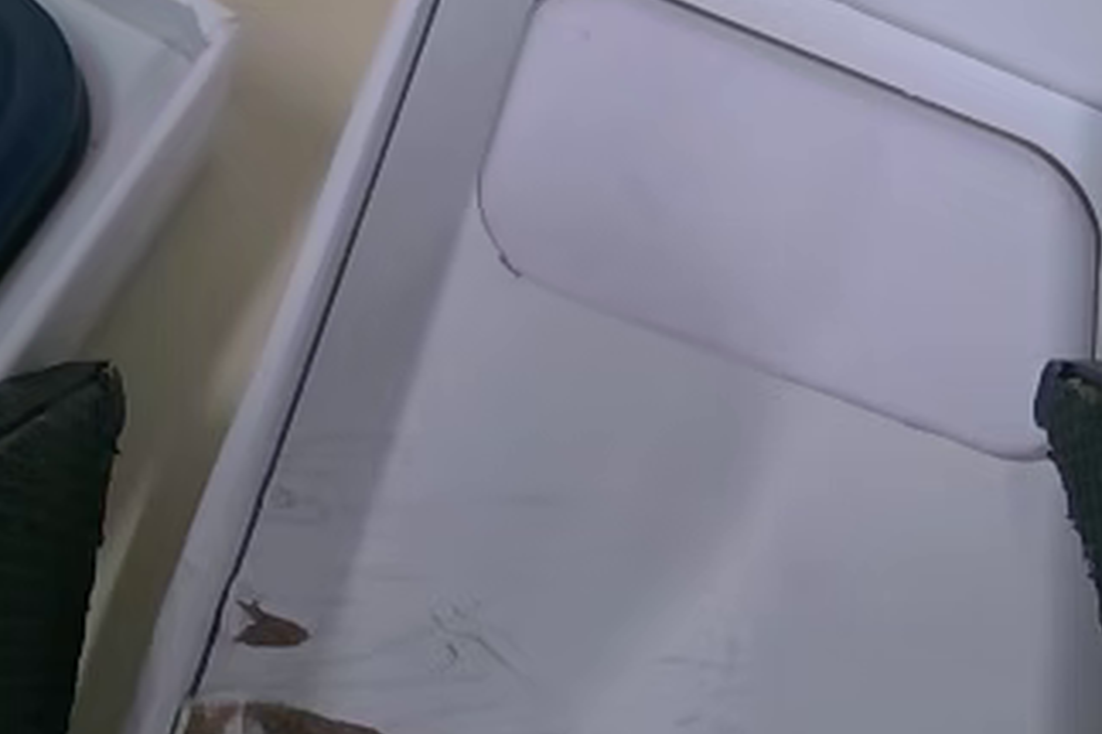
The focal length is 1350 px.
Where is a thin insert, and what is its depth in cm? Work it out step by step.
Location: (810, 203)
Edge pixels: (505, 107), (1082, 327)
Size in pixels = sqrt((1082 - 505)^2 + (327 - 107)^2) = 618 px
True size ≈ 7.2 cm
Distance = focal length * true size / size in pixels = 1350 * 7.2 / 618 = 15.7 cm
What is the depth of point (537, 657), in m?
0.118
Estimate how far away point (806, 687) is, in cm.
12.4
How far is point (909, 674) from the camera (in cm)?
12.7
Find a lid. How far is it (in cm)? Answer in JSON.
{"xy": [752, 524], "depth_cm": 13.1}
